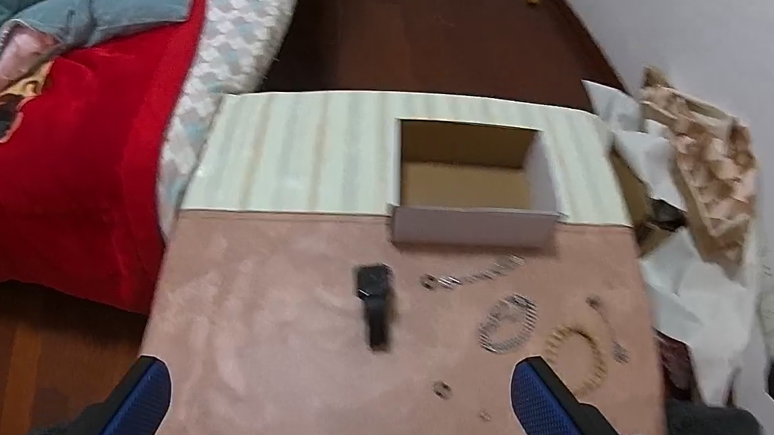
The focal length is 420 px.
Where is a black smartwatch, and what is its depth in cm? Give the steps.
Position in the image: (374, 303)
Opposite edges: (373, 264), (379, 351)
Size in the image = √((379 - 373)² + (351 - 264)²) = 87 px
Actual size ≈ 8.5 cm
Distance from the camera = focal length · actual size / size in the image = 420 · 8.5 / 87 = 41.0 cm
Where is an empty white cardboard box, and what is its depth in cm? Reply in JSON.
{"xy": [470, 193], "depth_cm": 48.1}
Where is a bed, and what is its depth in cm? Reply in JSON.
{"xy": [29, 116], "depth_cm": 54.7}
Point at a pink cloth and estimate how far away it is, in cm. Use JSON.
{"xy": [267, 387], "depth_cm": 38.3}
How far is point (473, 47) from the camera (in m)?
1.339
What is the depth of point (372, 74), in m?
1.269
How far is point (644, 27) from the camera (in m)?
0.918
